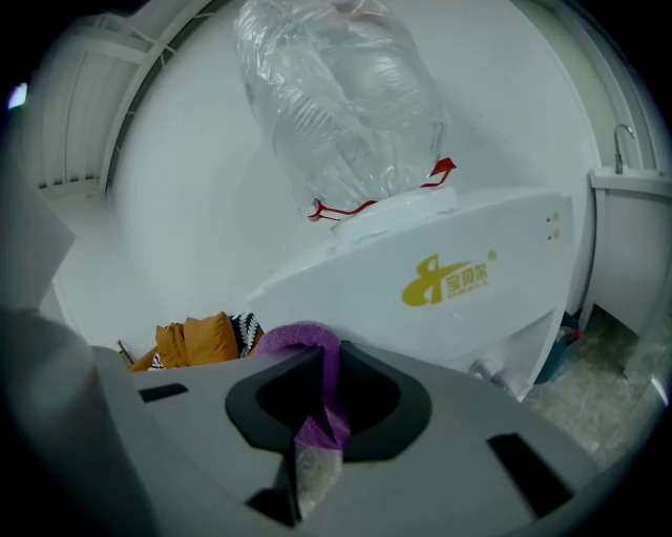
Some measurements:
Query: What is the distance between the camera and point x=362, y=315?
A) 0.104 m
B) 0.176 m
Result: A) 0.104 m
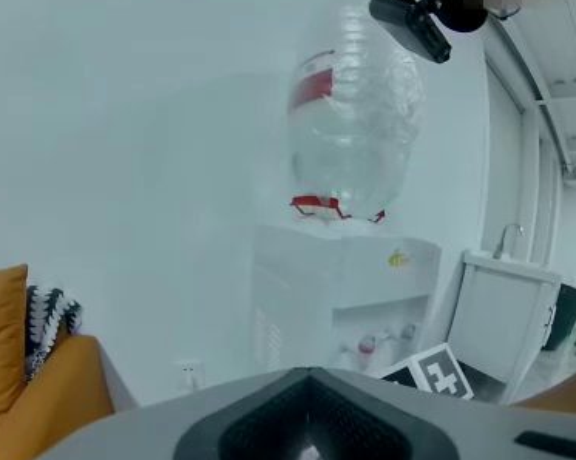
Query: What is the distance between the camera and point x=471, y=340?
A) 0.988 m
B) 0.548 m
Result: A) 0.988 m
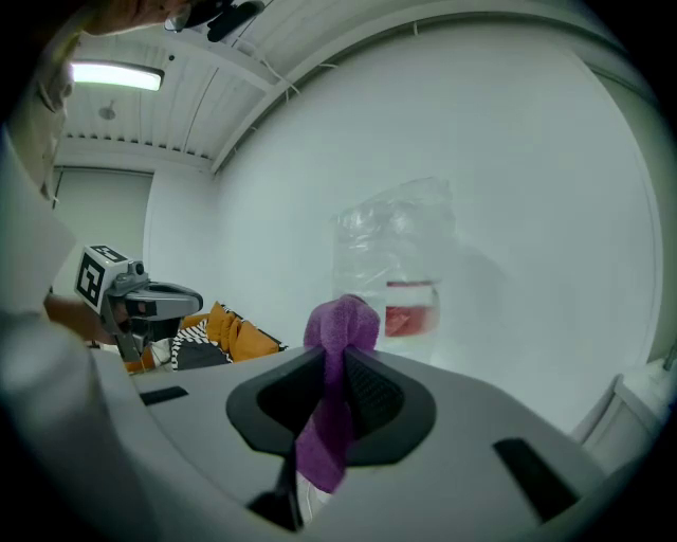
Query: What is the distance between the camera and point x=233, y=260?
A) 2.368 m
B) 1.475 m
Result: B) 1.475 m
